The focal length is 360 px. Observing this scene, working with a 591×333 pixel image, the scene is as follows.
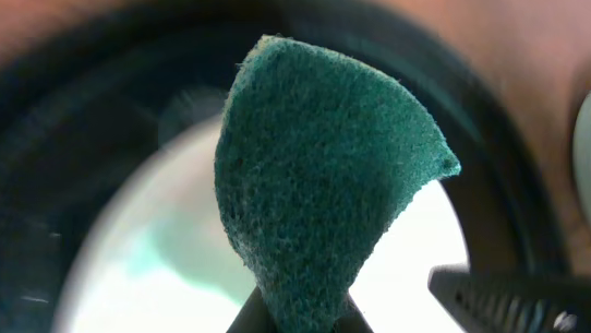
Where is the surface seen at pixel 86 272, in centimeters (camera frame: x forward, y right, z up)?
(12.6, -7.4, -3.7)

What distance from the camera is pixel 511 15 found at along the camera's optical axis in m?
0.280

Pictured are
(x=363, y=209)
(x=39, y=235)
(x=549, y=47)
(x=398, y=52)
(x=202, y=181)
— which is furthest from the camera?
(x=549, y=47)

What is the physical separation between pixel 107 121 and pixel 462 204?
0.204 metres

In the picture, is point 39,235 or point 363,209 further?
point 39,235

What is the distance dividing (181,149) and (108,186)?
3.1 cm

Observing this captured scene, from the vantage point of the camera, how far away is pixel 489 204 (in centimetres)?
23.6

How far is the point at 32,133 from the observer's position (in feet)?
0.413

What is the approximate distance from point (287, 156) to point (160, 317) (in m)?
0.100

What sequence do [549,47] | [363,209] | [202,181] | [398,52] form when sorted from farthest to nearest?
[549,47]
[398,52]
[202,181]
[363,209]

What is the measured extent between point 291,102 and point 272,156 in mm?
12

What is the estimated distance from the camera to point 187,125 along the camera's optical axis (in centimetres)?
14.9

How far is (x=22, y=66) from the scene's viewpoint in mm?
130

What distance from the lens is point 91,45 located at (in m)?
0.141

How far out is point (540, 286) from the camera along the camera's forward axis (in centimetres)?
15.3

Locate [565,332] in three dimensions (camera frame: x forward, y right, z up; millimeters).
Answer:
(143, 111, -68)

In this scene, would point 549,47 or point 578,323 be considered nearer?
point 578,323

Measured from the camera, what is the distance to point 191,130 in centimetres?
15.0

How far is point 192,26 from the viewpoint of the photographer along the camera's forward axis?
15.9cm

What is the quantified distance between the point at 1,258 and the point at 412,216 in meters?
0.186

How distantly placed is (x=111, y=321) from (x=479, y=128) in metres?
0.236

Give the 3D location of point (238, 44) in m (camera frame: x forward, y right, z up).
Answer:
(0.166, -0.027, 0.057)

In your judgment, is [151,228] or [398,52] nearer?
[151,228]
